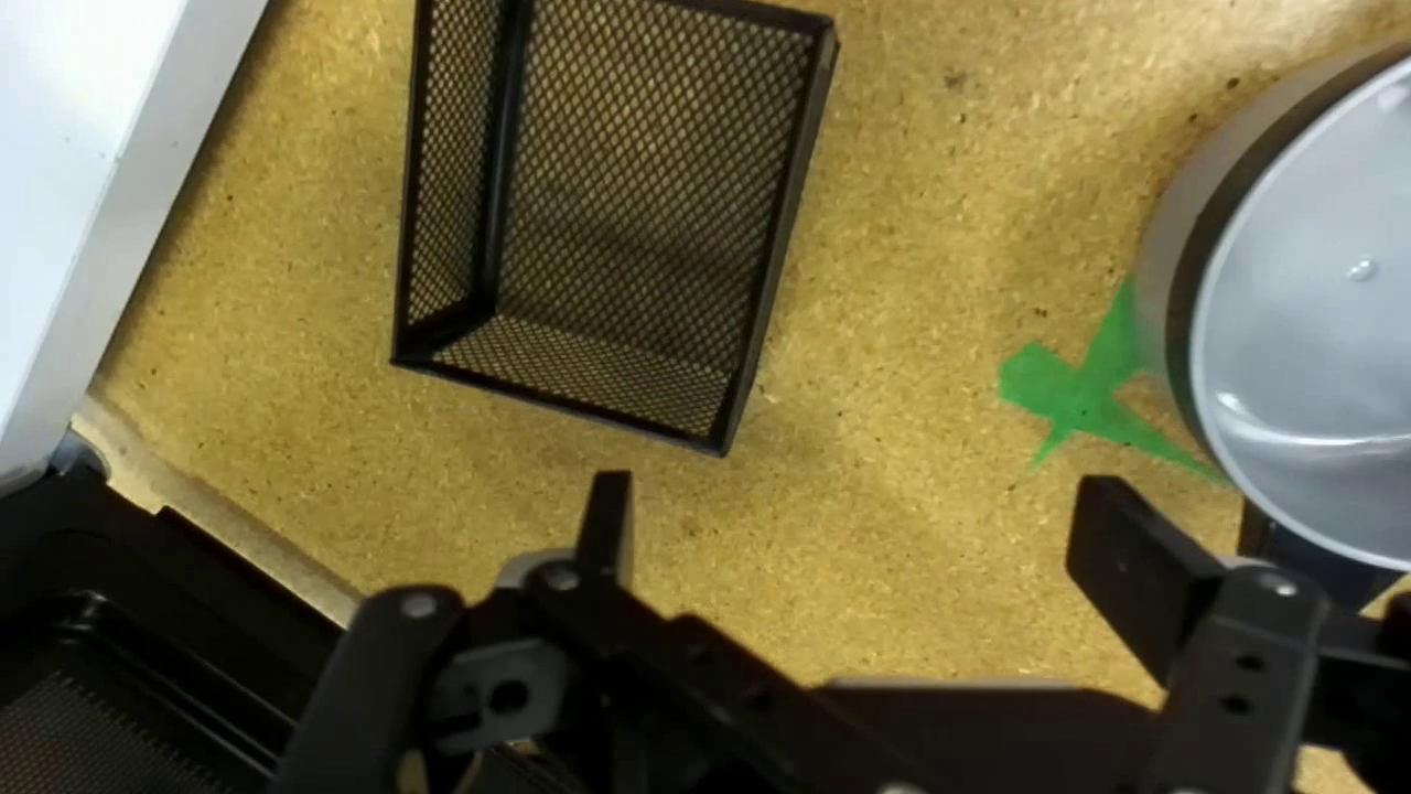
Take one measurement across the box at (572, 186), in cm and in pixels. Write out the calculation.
Real size ≈ 10.7 cm
Opposite edges: (406, 145), (788, 240)
Apparent size = √((788 - 406)² + (240 - 145)²) = 394 px
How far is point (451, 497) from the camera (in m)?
0.306
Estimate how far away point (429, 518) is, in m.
0.311
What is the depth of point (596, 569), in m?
0.120
